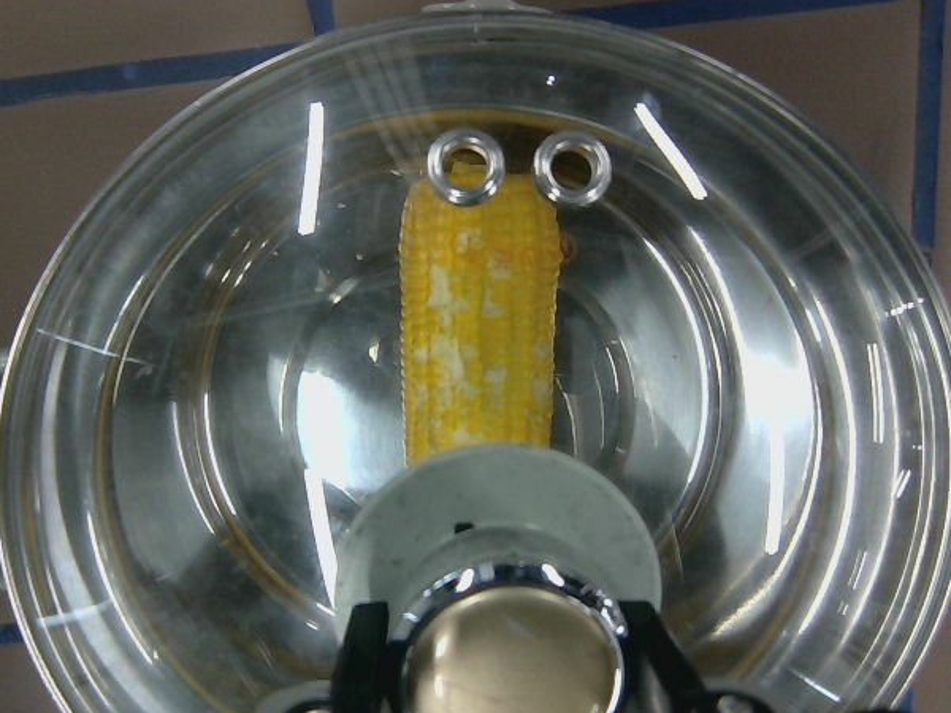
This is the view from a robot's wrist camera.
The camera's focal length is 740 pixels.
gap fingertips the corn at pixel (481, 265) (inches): 4.1
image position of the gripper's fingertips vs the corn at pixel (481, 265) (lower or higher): lower
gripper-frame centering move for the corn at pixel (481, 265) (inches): 0.1 to the left; 3.3 up
